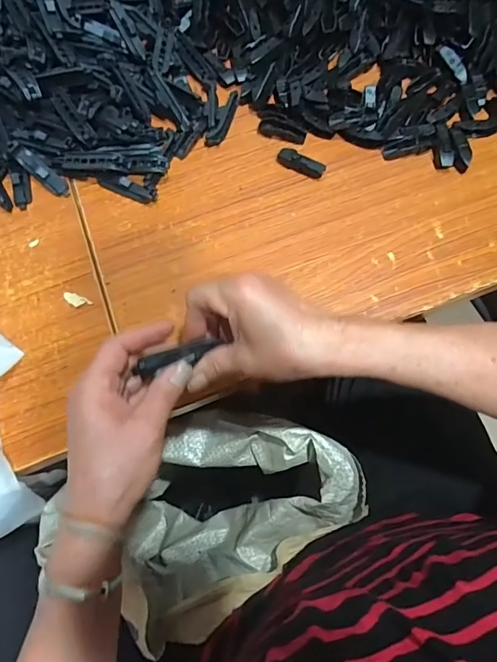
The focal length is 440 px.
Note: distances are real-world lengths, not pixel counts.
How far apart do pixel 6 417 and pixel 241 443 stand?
230 mm

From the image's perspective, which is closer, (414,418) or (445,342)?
(445,342)

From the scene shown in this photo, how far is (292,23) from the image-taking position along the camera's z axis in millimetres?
488

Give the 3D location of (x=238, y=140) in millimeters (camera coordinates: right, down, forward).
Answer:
(-11, -213, 487)

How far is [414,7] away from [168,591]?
693 millimetres

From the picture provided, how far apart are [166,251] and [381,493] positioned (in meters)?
0.333

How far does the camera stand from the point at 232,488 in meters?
0.776

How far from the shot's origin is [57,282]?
44.3 centimetres

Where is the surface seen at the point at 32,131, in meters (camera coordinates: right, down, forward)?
(-0.231, -0.214, 0.468)

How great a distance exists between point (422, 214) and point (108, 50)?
0.388 m

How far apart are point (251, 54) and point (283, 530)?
0.519 metres

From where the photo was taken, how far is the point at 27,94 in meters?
0.448

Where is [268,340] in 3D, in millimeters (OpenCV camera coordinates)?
(14, 6, 309)

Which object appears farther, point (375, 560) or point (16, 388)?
point (16, 388)

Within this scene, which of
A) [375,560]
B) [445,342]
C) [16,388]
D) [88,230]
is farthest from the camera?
[88,230]

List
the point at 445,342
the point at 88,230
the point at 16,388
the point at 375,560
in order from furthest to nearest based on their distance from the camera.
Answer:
the point at 88,230, the point at 16,388, the point at 375,560, the point at 445,342

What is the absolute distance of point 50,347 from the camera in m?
0.427

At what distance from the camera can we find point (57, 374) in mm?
419

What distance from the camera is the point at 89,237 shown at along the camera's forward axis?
455 mm

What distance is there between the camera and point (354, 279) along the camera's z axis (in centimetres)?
43.3

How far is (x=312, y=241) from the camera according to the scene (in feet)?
1.461

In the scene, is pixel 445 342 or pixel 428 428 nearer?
pixel 445 342

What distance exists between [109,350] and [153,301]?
0.407ft
